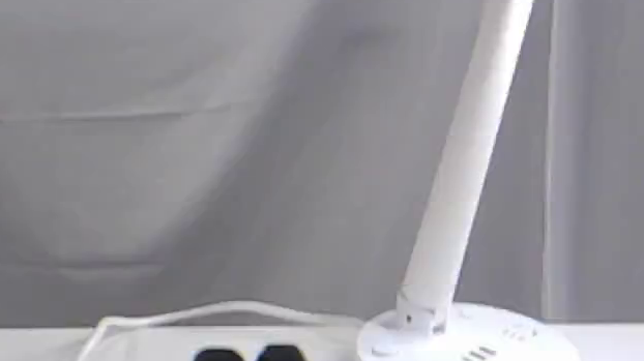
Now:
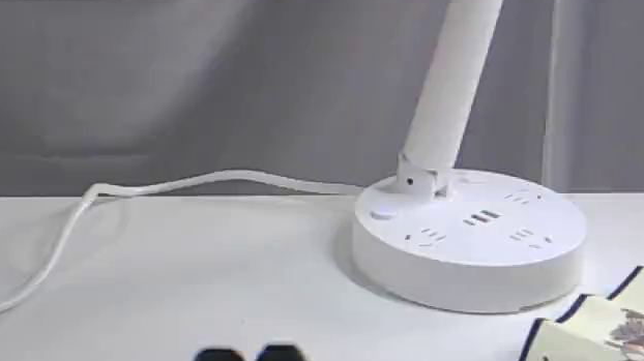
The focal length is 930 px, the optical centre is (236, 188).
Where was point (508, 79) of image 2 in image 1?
[506, 196]
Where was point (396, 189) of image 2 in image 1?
[395, 325]
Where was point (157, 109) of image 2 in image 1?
[163, 224]
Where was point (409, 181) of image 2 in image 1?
[408, 318]
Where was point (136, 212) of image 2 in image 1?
[144, 344]
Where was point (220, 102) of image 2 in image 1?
[224, 218]
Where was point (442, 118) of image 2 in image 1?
[438, 258]
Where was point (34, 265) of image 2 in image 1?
out of view
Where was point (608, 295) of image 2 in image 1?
out of view
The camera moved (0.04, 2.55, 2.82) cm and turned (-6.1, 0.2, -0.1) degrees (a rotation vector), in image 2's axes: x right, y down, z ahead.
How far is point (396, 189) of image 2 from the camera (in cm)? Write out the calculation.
Same point in image 1: (395, 325)
Lens distortion: small
Without the rotation = (395, 325) rotated by (6.1, -0.2, 0.1) degrees = (390, 225)
Parallax in y = 225 − 189 = 36 px
Pixels from centre = 225 − 188 = 37 px
Depth = (focal length × move down − pixels from centre × move ahead) / parallax = (930 × 2.55 − 37 × 2.82) / 36 = (2371.5 − 104.34) / 36 = 2267.16 / 36 = 63.0 cm
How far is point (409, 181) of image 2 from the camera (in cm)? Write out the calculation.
Same point in image 1: (408, 318)
Lens distortion: small
Without the rotation = (408, 318) rotated by (6.1, -0.2, 0.1) degrees = (403, 218)
Parallax in y = 218 − 181 = 37 px
Pixels from centre = 218 − 188 = 30 px
Depth = (focal length × move down − pixels from centre × move ahead) / parallax = (930 × 2.55 − 30 × 2.82) / 37 = (2371.5 − 84.6) / 37 = 2286.9 / 37 = 61.8 cm
